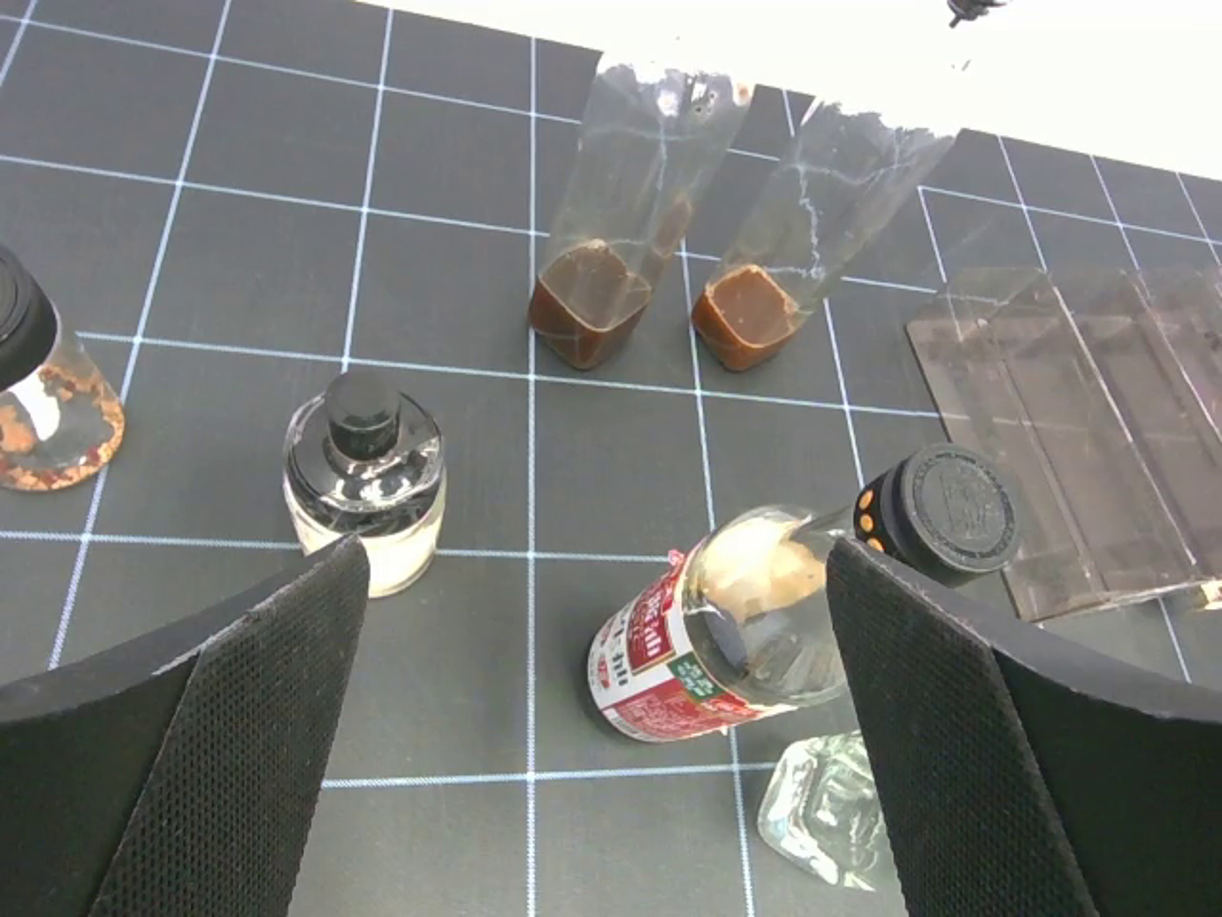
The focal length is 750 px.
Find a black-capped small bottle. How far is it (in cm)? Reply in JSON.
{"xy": [363, 447], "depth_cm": 26.0}
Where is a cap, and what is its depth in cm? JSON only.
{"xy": [940, 514], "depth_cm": 16.3}
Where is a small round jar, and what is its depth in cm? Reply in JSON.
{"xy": [62, 415], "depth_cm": 31.7}
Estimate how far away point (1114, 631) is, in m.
0.473
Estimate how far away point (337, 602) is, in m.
0.132
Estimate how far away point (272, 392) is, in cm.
39.4
